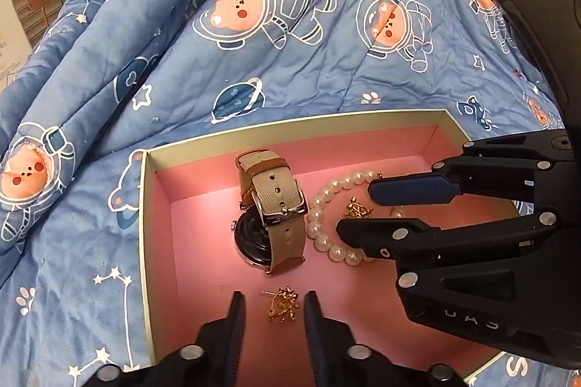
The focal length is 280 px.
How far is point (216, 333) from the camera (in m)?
0.09
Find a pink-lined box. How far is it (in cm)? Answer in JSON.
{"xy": [192, 225], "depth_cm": 16.5}
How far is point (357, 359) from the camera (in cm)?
7.1
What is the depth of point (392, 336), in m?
0.13
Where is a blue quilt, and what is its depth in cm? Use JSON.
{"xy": [101, 215], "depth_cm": 16.1}
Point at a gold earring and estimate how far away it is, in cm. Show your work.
Position in the image: (283, 304)
Edges: (279, 289), (285, 319)
Size in the image = √((285 - 279)² + (319 - 289)²) = 31 px
Real size ≈ 1.6 cm
Distance = focal length · real size / size in the image = 280 · 1.6 / 31 = 14.5 cm
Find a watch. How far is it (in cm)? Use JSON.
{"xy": [274, 215], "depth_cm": 11.0}
